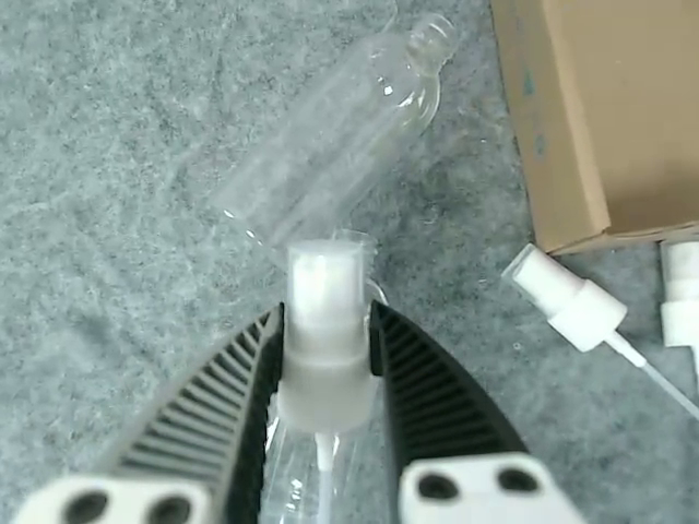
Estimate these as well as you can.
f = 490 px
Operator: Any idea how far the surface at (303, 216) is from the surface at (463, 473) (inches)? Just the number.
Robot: 5.4
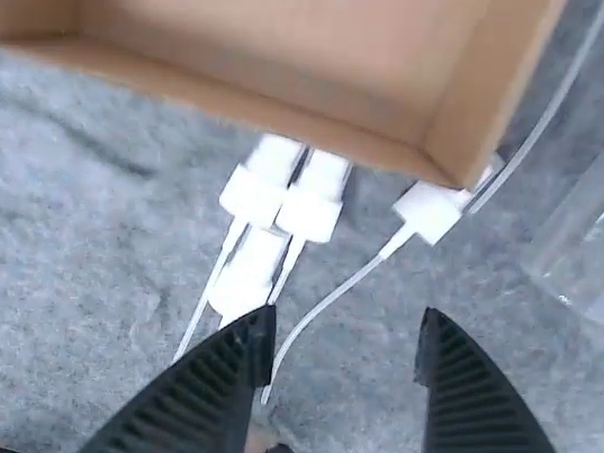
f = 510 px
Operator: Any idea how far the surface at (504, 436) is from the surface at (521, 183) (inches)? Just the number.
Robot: 5.5
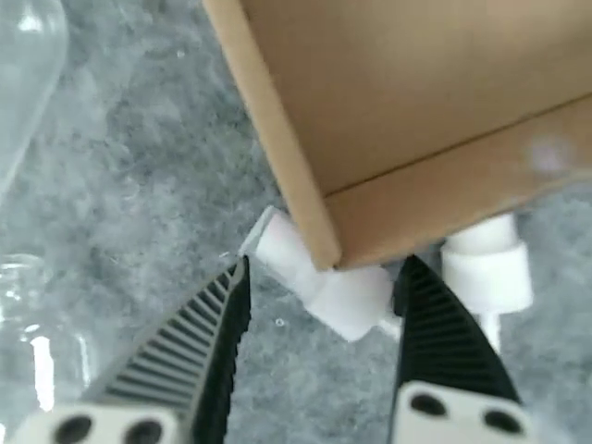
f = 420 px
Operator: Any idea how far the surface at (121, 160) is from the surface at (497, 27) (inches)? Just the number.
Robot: 4.3
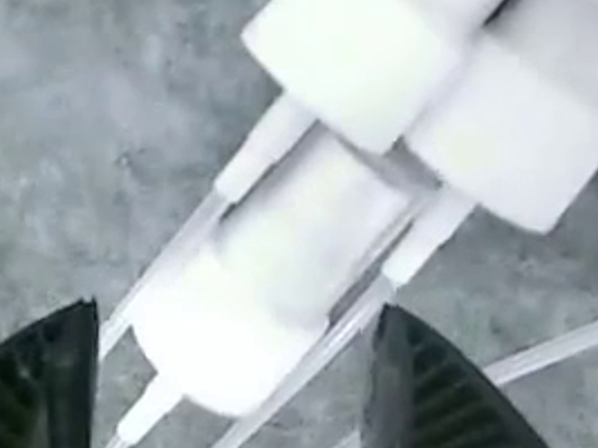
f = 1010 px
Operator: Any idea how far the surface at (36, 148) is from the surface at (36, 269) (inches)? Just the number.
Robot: 0.8
